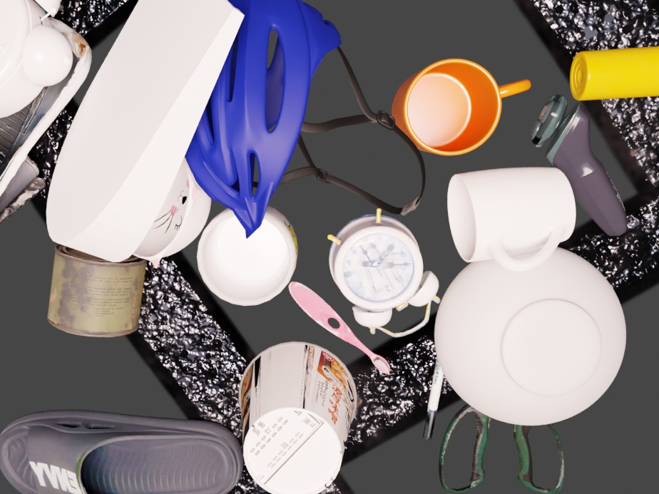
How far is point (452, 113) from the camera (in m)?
0.533
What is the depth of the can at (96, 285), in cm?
64.3
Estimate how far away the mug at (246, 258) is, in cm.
62.9
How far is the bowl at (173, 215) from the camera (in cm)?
62.6
